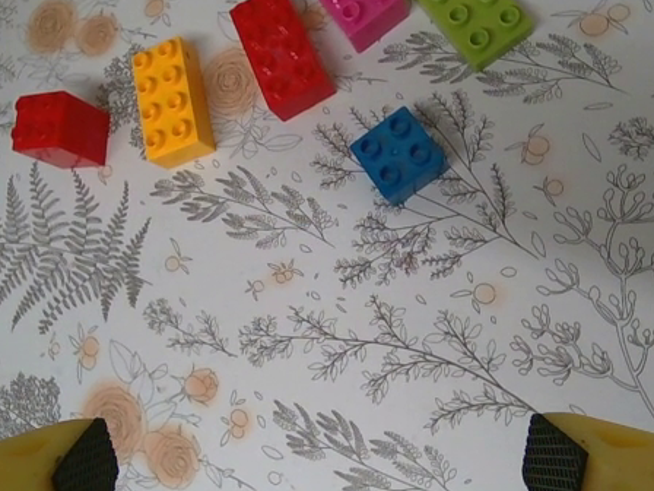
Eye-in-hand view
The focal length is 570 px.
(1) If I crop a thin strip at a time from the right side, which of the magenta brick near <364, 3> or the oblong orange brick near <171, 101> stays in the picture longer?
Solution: the oblong orange brick
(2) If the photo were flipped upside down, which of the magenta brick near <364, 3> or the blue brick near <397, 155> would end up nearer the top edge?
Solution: the blue brick
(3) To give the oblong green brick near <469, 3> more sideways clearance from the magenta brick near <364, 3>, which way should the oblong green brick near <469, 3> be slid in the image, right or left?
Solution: right
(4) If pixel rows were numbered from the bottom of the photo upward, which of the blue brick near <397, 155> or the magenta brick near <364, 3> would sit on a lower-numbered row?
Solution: the blue brick
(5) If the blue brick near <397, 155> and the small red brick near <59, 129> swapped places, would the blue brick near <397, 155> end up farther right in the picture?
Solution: no
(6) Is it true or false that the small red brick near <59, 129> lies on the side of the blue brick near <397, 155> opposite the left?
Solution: false
